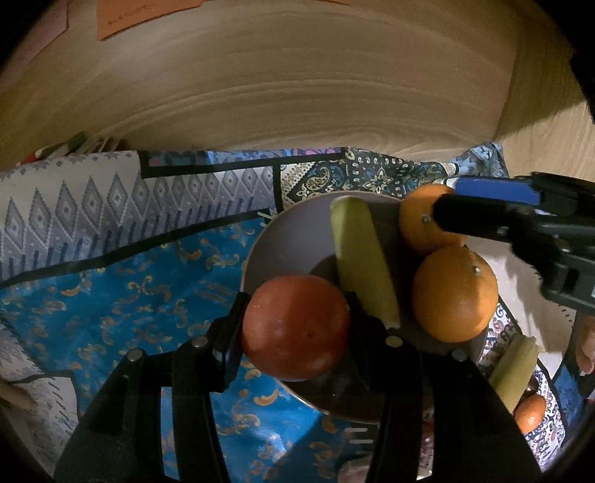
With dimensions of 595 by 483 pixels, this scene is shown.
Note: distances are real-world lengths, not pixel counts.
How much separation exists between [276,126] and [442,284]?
0.600 ft

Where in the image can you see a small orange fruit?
[530,412]

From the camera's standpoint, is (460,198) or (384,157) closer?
(460,198)

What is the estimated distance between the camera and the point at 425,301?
0.120 metres

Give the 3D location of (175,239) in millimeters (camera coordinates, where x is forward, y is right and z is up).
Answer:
(150, -89, 0)

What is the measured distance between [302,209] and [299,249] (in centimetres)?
3.8

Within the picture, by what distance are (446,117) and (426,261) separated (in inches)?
8.96

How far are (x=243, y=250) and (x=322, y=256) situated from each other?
0.068m

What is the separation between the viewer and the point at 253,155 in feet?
0.609

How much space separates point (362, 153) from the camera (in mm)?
229

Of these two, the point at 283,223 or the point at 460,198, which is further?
the point at 283,223

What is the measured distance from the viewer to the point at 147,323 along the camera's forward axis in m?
0.139

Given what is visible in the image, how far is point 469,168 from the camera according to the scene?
9.51 inches

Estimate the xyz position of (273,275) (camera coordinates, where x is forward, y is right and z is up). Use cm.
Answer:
(16.2, -1.8, -2.6)

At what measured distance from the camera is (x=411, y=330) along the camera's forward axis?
0.139 metres

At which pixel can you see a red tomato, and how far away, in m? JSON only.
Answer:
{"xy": [296, 327], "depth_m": 0.080}

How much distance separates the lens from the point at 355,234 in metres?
0.158

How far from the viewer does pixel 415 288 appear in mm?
132

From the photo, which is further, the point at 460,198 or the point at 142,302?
the point at 142,302

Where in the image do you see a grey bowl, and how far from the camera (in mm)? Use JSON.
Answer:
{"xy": [294, 238], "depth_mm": 185}
